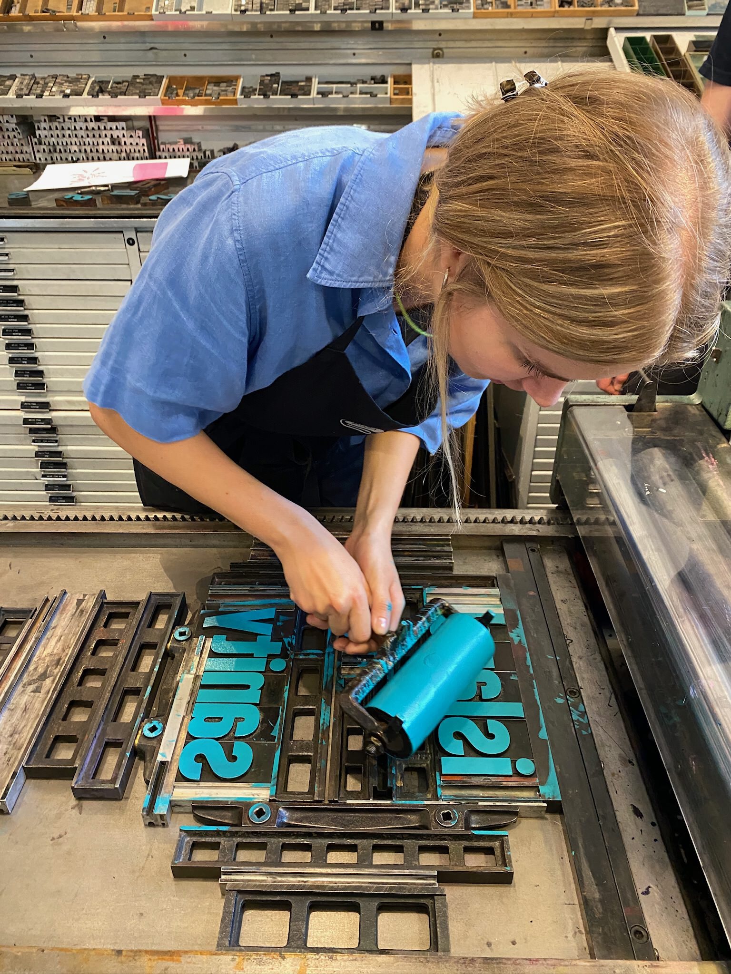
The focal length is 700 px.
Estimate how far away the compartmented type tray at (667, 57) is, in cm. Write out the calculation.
Edge pixels: (606, 42), (712, 42)
True size ~ 37.5 cm
Apparent size = 712 - 606 = 106 px
Depth = focal length * true size / apparent size = 700 * 37.5 / 106 = 247.6 cm
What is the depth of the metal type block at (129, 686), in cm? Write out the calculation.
Edge pixels: (166, 594), (94, 799)
True size ~ 33.4 cm
Apparent size = sqrt((166 - 94)**2 + (799 - 594)**2) = 217 px
Depth = focal length * true size / apparent size = 700 * 33.4 / 217 = 107.7 cm
